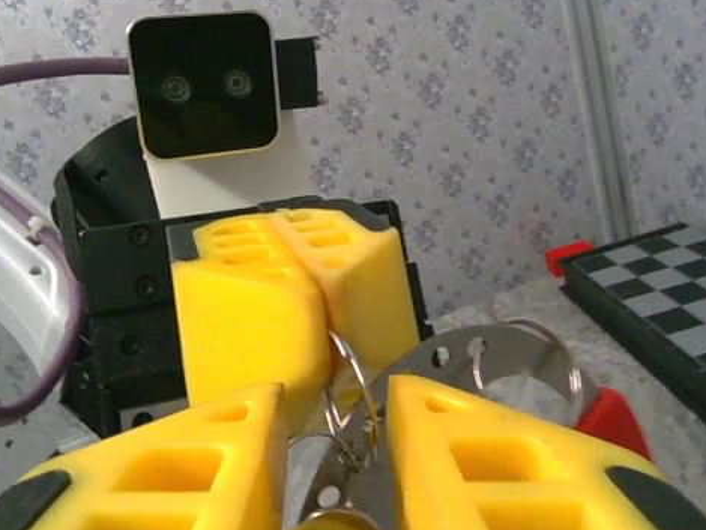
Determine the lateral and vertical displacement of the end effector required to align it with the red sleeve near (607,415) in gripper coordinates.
The gripper should go 5.8 centimetres right and 2.5 centimetres down.
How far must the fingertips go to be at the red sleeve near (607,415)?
The red sleeve near (607,415) is 6.7 centimetres away.
